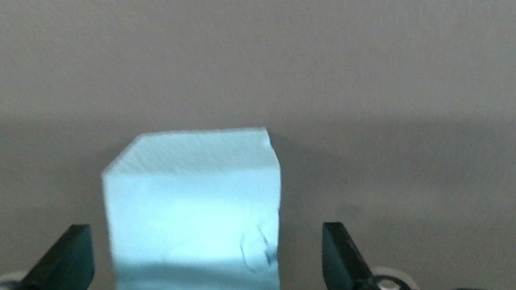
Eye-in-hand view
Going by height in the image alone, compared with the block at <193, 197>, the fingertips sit lower.
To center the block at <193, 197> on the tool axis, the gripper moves 0 centimeters to the left and 3 centimeters up.
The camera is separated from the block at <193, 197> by 13 centimeters.
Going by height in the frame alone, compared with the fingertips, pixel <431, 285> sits lower.
